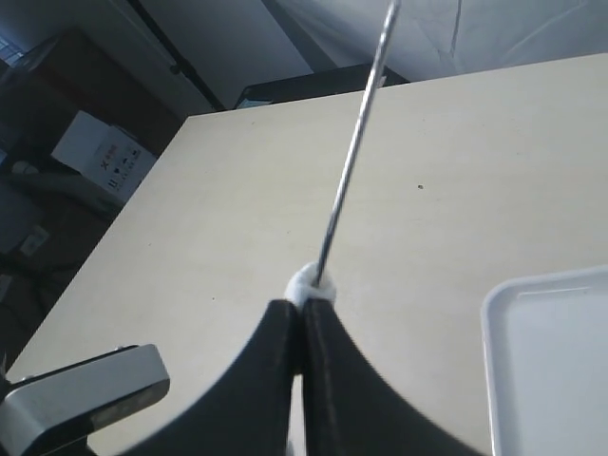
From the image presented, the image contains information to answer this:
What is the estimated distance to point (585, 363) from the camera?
341 millimetres

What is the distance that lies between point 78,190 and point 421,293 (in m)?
1.644

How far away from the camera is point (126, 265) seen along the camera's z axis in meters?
0.818

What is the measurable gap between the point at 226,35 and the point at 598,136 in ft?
3.784

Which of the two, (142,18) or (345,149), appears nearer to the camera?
(345,149)

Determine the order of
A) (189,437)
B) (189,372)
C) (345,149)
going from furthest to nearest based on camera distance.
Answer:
1. (345,149)
2. (189,372)
3. (189,437)

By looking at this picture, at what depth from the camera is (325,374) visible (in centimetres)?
8.2

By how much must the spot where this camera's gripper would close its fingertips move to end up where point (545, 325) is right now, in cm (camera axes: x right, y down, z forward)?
(19.2, 6.0, 25.1)

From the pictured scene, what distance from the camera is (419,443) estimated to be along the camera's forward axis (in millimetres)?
62

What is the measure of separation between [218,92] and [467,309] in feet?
4.799

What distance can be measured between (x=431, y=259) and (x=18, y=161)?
199.5 centimetres

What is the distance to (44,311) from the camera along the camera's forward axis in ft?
5.467

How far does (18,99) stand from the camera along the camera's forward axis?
5.899ft

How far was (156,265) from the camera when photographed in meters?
0.762

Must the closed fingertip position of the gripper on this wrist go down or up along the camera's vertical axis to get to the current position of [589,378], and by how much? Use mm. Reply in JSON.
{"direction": "down", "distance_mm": 89}

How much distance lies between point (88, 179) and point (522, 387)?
5.229 ft

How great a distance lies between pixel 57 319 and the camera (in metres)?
0.847

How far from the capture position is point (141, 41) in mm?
1750

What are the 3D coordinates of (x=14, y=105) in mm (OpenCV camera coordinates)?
(-1116, -396, 1835)

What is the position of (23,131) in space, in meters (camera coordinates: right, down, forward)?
(-1.132, -0.310, 1.918)

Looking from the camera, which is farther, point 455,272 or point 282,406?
point 455,272

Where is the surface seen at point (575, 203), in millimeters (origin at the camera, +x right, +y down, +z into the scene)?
(242, -4, 420)

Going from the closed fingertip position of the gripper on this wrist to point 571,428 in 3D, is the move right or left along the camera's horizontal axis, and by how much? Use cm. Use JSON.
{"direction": "right", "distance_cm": 18.4}

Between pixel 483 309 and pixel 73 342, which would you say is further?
pixel 73 342

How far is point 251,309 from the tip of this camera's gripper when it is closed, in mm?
466

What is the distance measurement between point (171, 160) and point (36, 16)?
139.4cm

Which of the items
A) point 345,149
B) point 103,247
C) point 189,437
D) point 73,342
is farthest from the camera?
point 103,247
